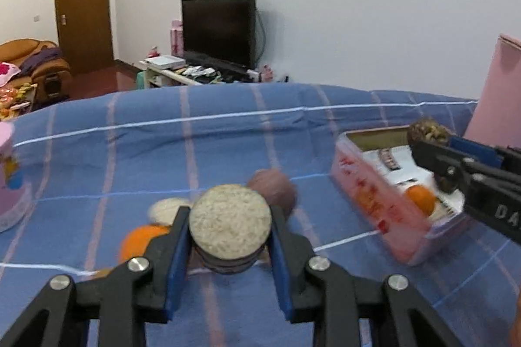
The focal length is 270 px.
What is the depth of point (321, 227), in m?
0.21
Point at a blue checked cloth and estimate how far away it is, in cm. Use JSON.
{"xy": [106, 154], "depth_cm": 28.2}
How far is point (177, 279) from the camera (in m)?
0.08
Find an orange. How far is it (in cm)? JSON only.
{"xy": [422, 200], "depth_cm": 20.4}
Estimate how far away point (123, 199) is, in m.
0.24
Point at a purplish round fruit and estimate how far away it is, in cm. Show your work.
Location: (274, 189)
Opposite edges: (256, 171), (296, 206)
Span in pixels = sqrt((296 - 256)^2 + (206 - 171)^2) = 53 px
Actual span ≈ 4.1 cm
Distance = focal length * actual span / span in pixels = 270 * 4.1 / 53 = 20.9 cm
